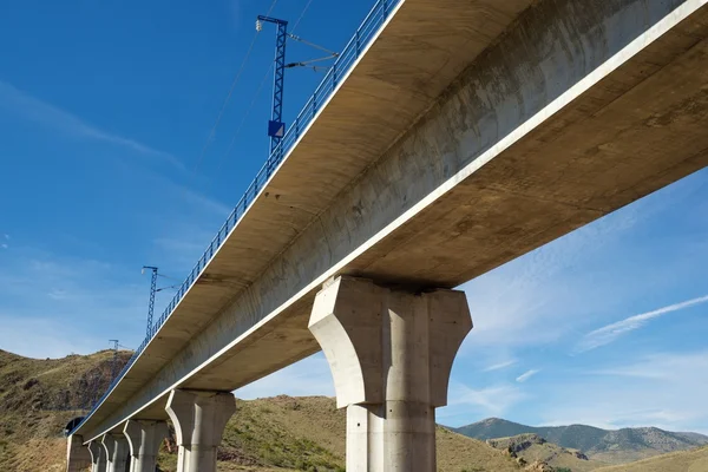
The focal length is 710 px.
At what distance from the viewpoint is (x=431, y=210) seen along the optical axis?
11586 millimetres

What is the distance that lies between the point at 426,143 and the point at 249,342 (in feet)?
40.8

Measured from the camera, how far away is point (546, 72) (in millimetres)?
8797

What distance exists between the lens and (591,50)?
8.14 metres

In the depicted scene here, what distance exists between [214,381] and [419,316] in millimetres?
17347

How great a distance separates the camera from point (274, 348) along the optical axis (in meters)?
22.8

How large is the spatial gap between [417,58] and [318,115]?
2.06m

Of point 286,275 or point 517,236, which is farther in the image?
point 286,275

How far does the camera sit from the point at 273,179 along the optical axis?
13742 millimetres

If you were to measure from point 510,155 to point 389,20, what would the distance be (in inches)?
95.4

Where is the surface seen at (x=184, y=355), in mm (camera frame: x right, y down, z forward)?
(-7234, 5116, 30500)

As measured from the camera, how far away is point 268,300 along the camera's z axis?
64.2 feet

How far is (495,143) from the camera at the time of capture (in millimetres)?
9766

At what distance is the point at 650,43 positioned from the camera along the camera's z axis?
24.1ft

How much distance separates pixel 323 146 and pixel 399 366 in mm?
4989

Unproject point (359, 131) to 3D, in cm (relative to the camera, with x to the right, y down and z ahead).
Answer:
(9, -174, 1192)

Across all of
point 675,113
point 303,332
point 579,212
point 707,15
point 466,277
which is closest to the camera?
point 707,15

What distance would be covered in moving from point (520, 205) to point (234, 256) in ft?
30.0

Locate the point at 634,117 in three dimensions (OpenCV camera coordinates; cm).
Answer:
(350, -148, 892)

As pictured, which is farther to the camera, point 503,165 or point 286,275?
point 286,275

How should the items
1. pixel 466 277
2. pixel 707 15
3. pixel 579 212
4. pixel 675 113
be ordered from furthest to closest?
1. pixel 466 277
2. pixel 579 212
3. pixel 675 113
4. pixel 707 15

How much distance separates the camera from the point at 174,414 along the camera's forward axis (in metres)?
31.3

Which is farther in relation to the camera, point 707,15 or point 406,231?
point 406,231
